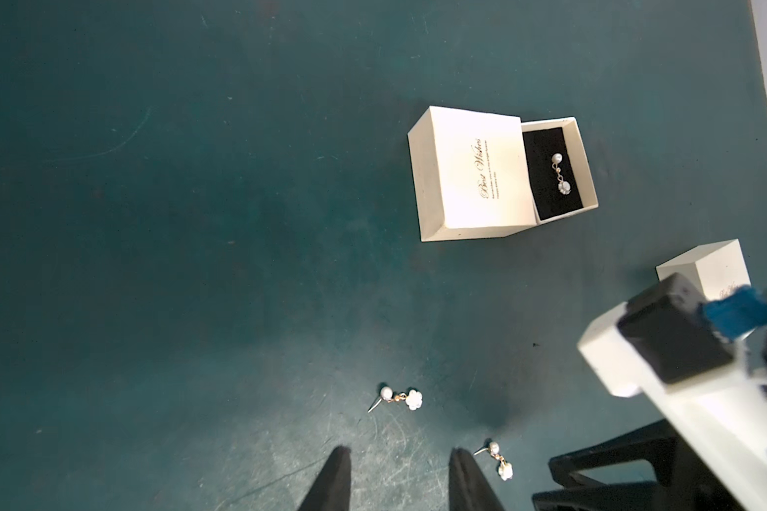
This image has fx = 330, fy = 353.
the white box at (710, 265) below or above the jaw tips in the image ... above
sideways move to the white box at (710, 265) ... 30.4 centimeters to the right
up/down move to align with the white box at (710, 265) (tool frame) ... 4.6 centimeters down
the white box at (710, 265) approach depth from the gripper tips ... 23.5 centimeters
